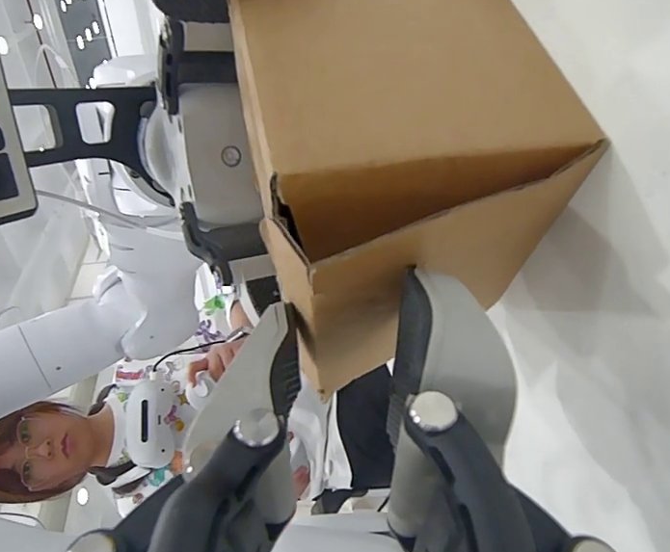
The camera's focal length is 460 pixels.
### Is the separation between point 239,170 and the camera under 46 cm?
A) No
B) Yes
B)

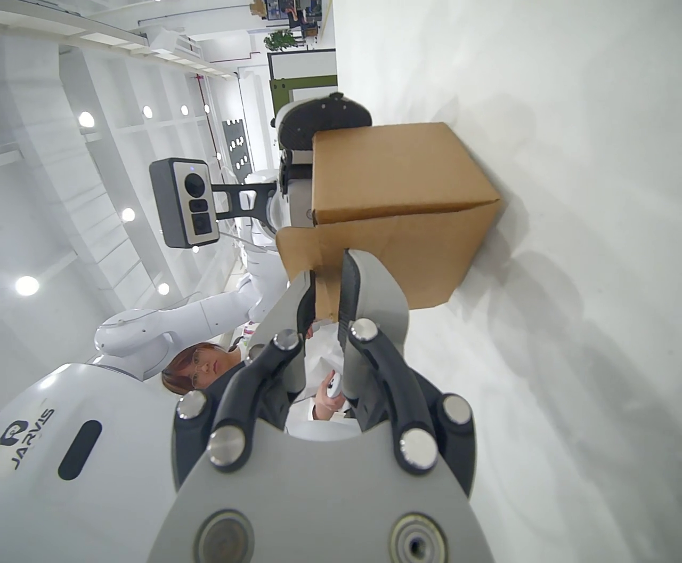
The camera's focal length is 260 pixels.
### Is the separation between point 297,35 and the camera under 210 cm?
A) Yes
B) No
B)

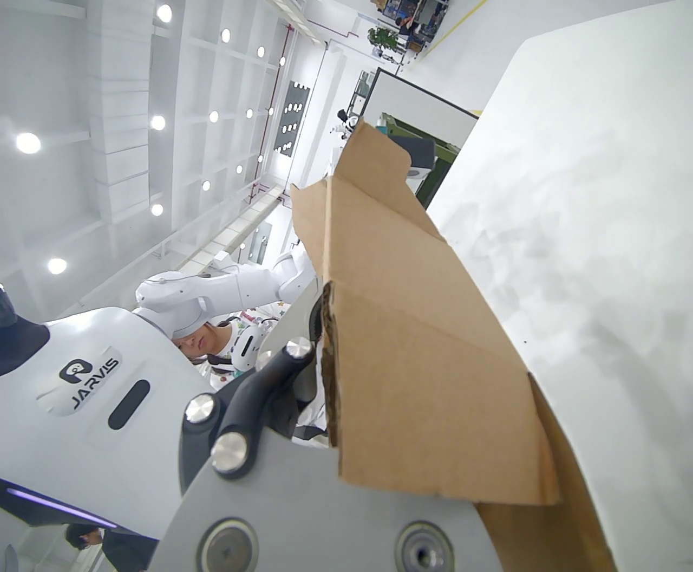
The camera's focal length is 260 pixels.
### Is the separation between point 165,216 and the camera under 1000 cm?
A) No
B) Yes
B)

